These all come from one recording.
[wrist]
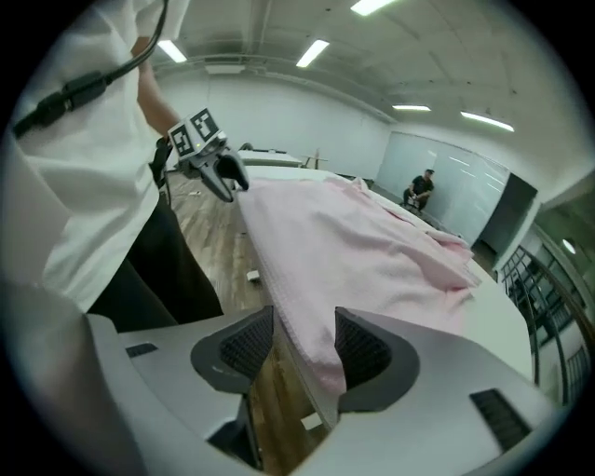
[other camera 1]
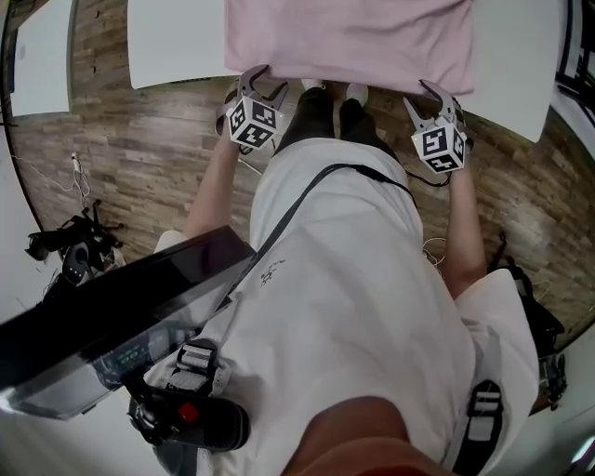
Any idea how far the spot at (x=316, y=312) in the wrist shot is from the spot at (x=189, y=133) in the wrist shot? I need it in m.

0.34

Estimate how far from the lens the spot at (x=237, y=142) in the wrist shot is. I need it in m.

3.49

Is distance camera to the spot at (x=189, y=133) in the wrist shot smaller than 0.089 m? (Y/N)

N.

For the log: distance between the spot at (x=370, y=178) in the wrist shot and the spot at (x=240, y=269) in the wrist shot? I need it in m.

6.16

